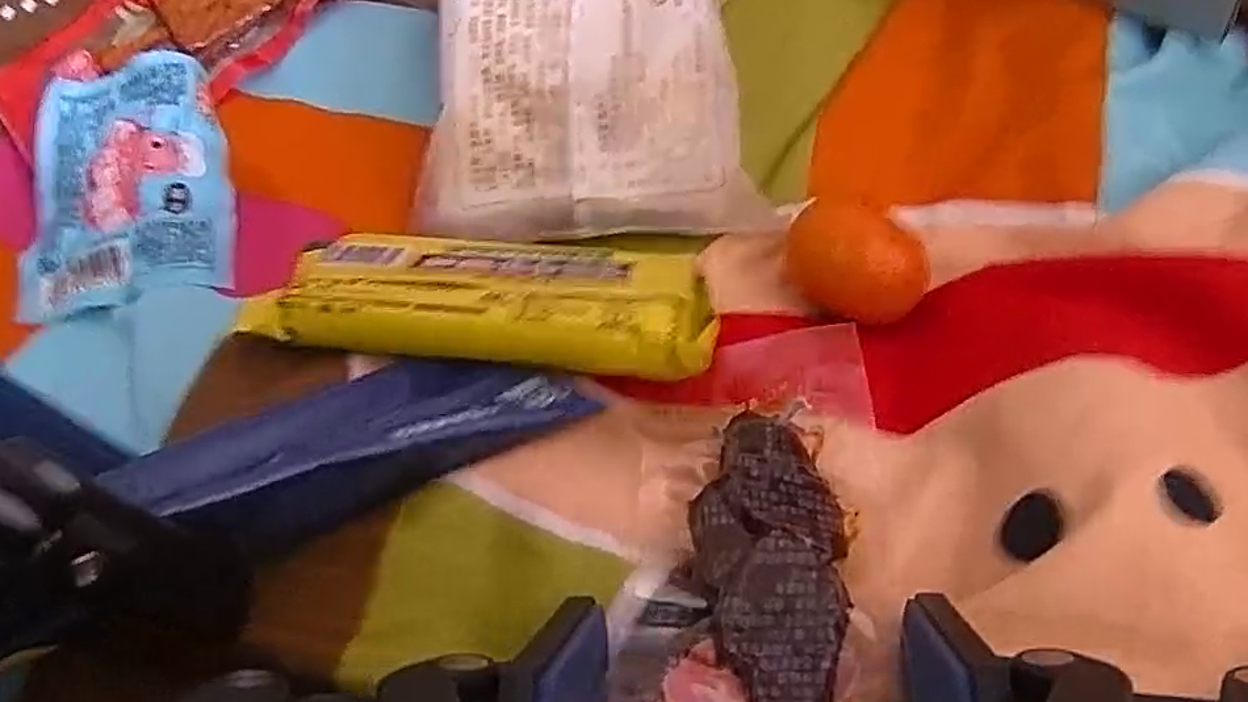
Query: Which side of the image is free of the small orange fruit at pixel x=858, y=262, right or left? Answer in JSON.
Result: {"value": "left"}
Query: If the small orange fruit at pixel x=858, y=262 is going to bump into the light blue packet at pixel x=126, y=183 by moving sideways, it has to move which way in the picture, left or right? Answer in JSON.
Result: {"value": "left"}
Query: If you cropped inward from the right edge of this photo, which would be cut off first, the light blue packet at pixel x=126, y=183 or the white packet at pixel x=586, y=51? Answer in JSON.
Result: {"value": "the white packet"}
